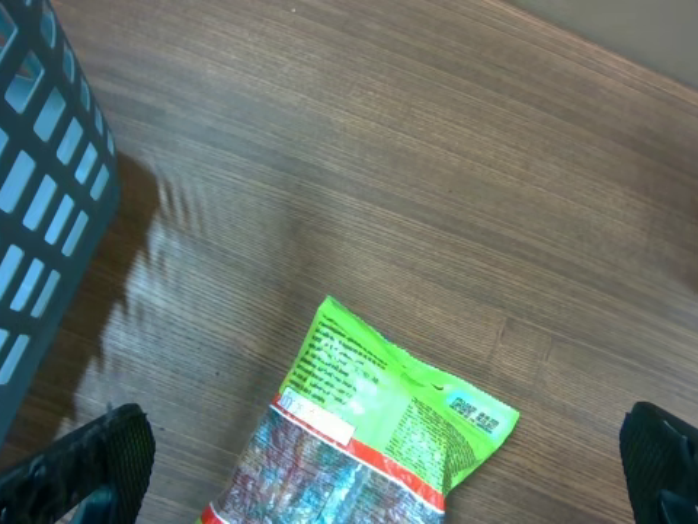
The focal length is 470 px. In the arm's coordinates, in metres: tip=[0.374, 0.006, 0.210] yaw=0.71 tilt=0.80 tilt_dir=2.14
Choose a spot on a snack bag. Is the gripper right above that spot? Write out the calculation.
Snack bag: pixel (380, 430)
Spot straight below the gripper: (338, 427)
Offset right in the image ≈ 0.023 m
Offset up in the image ≈ -0.001 m
Image right, in the arm's axes = (cos(yaw), sin(yaw)) = (cos(0.71), sin(0.71)) = (0.758, 0.652)
Image up, in the arm's axes = (-sin(yaw), cos(yaw)) = (-0.652, 0.758)
Move = offset right · image right + offset up · image up = 0.023 · (0.758, 0.652) + (-0.001) · (-0.652, 0.758) = (0.018, 0.014) m
New position = tip + move = (0.374, 0.006) + (0.018, 0.014) = (0.392, 0.020) m
Length of the move = √(0.018² + 0.014²) = 0.023 m
Lined up (within 0.02 m)? 0.023 ≥ 0.02, so no
